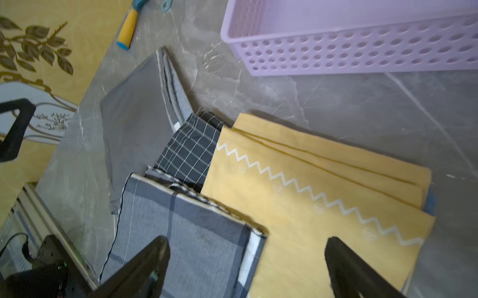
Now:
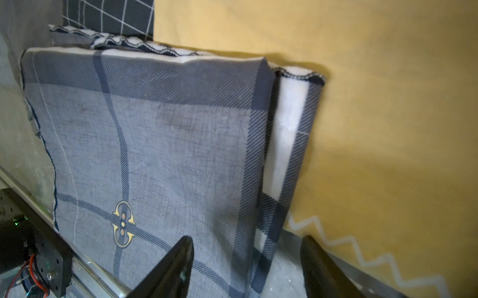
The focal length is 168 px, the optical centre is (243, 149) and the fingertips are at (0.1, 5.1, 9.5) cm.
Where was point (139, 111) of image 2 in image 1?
[186, 225]
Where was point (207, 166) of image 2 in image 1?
[214, 262]
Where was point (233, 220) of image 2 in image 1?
[222, 293]
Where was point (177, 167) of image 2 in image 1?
[200, 259]
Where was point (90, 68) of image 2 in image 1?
[168, 198]
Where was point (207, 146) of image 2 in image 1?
[216, 254]
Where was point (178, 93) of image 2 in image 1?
[208, 224]
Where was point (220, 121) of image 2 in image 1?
[224, 245]
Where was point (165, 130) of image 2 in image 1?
[198, 240]
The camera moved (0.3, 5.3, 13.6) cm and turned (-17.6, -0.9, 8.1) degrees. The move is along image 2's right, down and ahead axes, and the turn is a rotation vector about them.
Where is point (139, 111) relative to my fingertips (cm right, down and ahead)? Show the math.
Same point in image 1: (186, 225)
Lens distortion: small, but non-square pixels can throw off triangulation
Estimated depth ≈ 10.7 cm
Right of the camera = (x - centre x) × depth / focal length = (139 - 243) × 10.7 / 168 = -6.6 cm
Down from the camera = (y - centre y) × depth / focal length = (111 - 149) × 10.7 / 168 = -2.4 cm
From the fingertips = (right, down, depth) - fingertips = (-6.6, -2.4, 10.7) - (0.1, 5.1, 9.5) = (-6.7, -7.5, 1.2) cm
Between the fingers? no
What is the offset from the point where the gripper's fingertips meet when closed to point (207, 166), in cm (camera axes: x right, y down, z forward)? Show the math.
Same point in image 1: (214, 262)
Lens distortion: small, but non-square pixels can throw off triangulation
Estimated depth ≈ 9.3 cm
Right of the camera = (x - centre x) × depth / focal length = (207 - 243) × 9.3 / 168 = -2.0 cm
Down from the camera = (y - centre y) × depth / focal length = (166 - 149) × 9.3 / 168 = 0.9 cm
From the fingertips = (right, down, depth) - fingertips = (-2.0, 0.9, 9.3) - (0.1, 5.1, 9.5) = (-2.1, -4.2, -0.2) cm
Between the fingers? no
